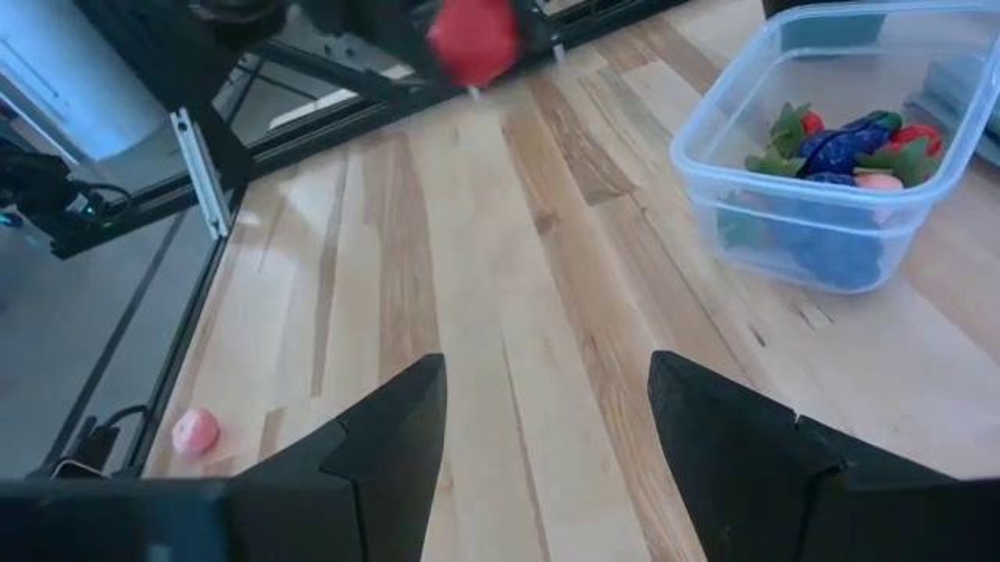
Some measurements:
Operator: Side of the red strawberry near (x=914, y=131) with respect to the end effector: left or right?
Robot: Right
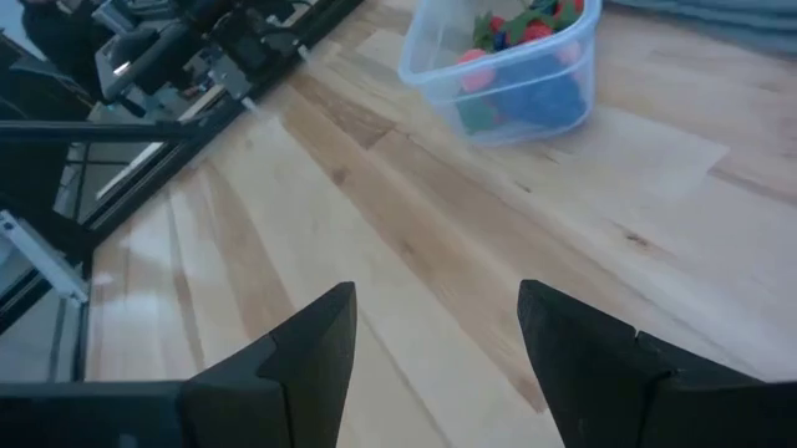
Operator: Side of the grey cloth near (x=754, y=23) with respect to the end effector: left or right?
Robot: Right
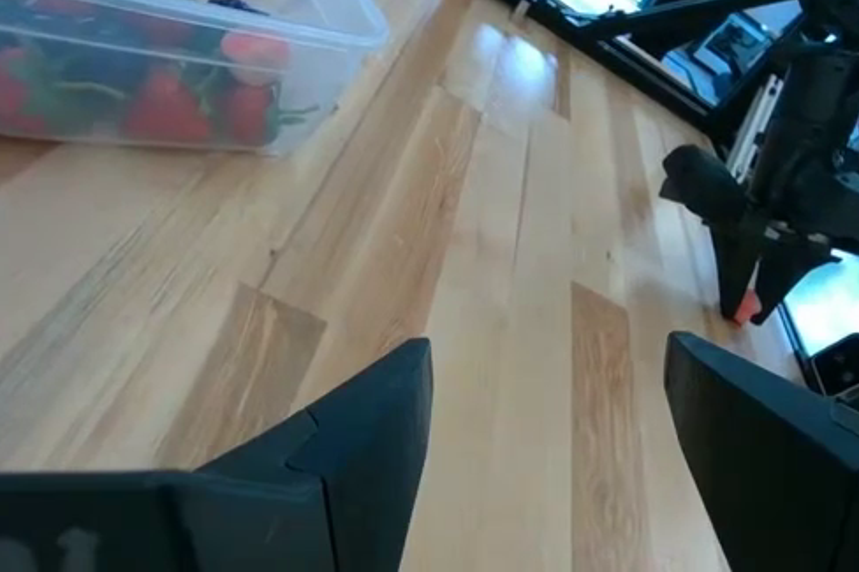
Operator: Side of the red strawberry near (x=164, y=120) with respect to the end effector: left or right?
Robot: Left
